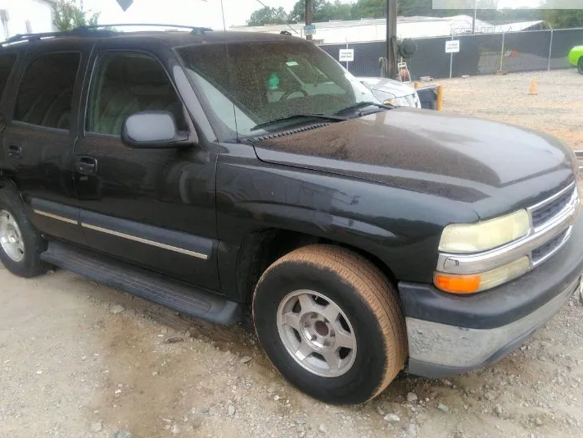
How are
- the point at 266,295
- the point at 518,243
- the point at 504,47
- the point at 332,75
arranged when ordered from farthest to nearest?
the point at 504,47 → the point at 332,75 → the point at 266,295 → the point at 518,243

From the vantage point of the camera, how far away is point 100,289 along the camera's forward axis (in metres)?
4.44

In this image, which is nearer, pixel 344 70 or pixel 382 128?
pixel 382 128

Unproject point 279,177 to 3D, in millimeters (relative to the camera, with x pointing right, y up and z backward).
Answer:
(-61, 209, -2684)

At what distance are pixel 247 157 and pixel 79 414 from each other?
1683mm

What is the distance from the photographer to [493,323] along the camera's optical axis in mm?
2286

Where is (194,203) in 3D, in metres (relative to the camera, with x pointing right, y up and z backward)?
(-0.56, 0.09, -3.04)

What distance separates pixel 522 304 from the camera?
7.72ft

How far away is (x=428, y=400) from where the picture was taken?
113 inches

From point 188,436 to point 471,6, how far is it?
71.6 metres

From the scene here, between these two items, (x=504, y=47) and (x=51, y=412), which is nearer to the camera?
(x=51, y=412)

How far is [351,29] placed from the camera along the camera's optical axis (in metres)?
39.9

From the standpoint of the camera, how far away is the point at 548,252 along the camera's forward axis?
8.71 feet

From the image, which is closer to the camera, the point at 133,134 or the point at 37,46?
the point at 133,134

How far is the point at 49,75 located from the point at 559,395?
3.98 meters

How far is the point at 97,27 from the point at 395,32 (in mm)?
7146

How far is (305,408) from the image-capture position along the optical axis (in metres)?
2.86

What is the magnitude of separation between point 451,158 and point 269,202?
92 centimetres

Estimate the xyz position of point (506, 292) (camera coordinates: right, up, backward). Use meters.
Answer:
(0.96, -0.33, -2.39)

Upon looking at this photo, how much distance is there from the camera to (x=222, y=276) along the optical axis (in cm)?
309

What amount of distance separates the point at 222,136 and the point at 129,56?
0.99 m

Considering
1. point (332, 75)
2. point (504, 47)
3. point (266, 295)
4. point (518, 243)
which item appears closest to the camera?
point (518, 243)

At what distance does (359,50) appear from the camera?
23.5 metres
